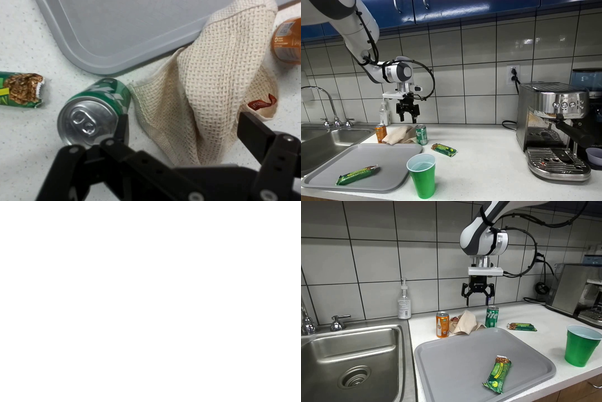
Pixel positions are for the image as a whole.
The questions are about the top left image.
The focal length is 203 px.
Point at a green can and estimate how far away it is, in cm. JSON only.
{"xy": [92, 110], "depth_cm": 17.1}
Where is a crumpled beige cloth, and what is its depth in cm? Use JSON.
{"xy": [215, 70], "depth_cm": 19.8}
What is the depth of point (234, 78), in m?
0.19
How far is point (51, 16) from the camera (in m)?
0.23
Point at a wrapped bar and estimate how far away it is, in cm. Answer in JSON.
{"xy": [20, 88], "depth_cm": 24.8}
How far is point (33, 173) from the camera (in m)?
0.30
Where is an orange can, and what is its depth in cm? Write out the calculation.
Pixel: (300, 42)
Opposite edges: (296, 17), (296, 64)
Size in the image = 64 - 17 = 47 px
Real size ~ 5.3 cm
Distance from the camera = focal length * real size / size in the image = 203 * 5.3 / 47 = 22.9 cm
